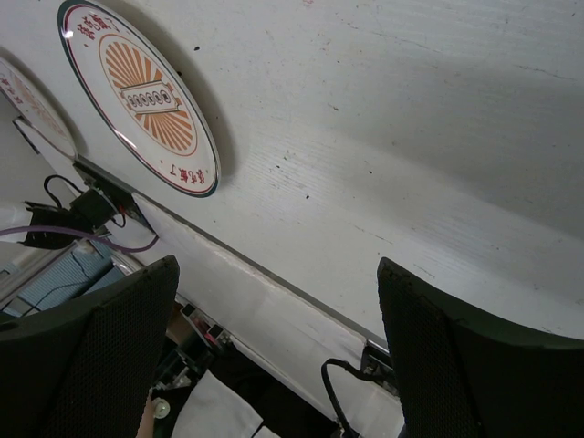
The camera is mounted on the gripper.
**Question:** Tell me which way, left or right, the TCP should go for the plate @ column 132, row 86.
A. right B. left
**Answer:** B.

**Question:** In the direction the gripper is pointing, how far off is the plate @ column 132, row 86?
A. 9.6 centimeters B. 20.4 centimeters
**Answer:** B.

